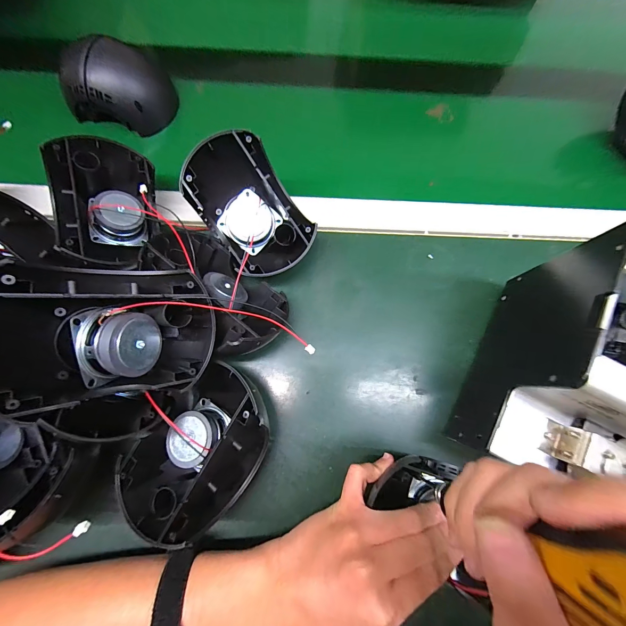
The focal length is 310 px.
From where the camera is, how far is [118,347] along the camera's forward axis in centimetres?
19.8

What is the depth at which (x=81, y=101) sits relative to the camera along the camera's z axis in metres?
0.36

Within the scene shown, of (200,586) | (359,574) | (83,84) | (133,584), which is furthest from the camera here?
(83,84)

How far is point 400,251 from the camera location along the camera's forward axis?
0.36m

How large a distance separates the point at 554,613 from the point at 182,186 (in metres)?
0.34

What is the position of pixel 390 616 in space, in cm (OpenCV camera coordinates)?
(4.6, 18.2, 18.5)

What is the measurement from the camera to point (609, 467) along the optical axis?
20.5 cm

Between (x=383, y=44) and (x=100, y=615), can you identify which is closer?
(x=100, y=615)

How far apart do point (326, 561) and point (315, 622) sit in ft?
0.11

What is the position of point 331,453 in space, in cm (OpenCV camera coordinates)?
(1.8, 13.6, 30.0)

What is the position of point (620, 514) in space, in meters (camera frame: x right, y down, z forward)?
(0.096, 0.063, 0.097)

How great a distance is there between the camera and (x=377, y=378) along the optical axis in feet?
1.05

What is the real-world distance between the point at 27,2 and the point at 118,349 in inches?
25.76

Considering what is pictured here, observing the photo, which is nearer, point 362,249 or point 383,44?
point 362,249

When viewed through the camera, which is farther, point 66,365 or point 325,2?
point 325,2

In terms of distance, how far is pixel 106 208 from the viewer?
294mm

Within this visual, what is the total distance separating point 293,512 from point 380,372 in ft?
0.50

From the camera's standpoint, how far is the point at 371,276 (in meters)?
0.35

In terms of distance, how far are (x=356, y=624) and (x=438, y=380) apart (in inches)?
8.10

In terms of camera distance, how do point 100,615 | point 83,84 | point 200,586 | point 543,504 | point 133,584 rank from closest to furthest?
point 543,504 → point 200,586 → point 100,615 → point 133,584 → point 83,84

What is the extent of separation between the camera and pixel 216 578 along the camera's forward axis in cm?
22.6

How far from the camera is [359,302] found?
0.34m

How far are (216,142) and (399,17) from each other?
61.6 cm
